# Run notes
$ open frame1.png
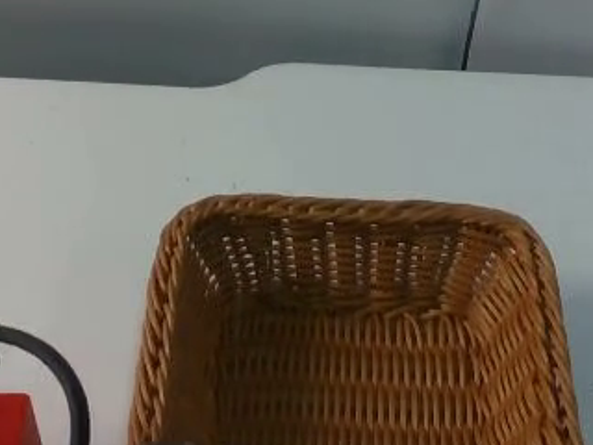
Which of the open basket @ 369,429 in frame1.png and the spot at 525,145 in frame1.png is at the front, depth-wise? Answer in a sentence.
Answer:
The open basket @ 369,429 in frame1.png sits closer.
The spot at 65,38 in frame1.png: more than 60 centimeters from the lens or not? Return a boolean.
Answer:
true
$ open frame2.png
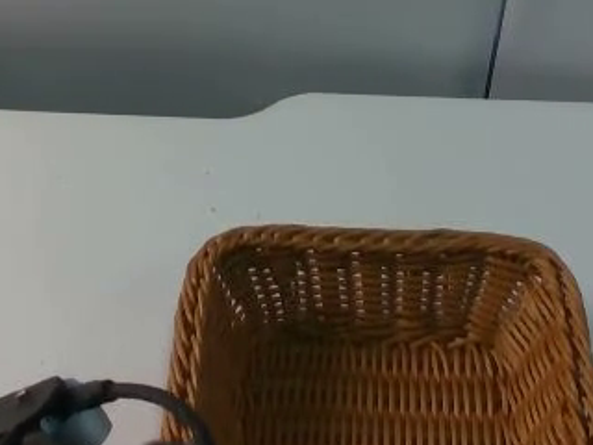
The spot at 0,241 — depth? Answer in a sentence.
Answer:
It's about 67.7 centimeters away.
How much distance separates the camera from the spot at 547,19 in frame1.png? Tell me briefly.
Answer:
Estimated at 77.5 centimeters.
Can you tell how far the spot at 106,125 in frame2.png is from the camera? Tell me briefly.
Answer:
75.1 centimeters.
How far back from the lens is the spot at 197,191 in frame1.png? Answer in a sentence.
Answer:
I'd say 68.6 centimeters.
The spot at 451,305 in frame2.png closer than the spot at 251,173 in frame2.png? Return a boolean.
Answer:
true
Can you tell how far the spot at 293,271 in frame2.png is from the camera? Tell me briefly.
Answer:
Estimated at 60.6 centimeters.
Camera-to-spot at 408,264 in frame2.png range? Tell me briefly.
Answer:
60.0 centimeters, roughly.
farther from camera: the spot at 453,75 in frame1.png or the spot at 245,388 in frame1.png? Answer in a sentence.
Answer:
The spot at 453,75 in frame1.png, it's more distant.
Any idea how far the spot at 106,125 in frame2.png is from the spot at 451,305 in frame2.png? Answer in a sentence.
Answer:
They're about 27.3 centimeters apart.
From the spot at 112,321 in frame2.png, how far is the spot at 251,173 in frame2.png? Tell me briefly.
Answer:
Just about 14.4 centimeters.
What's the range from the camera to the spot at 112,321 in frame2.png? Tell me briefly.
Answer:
Roughly 63.7 centimeters.
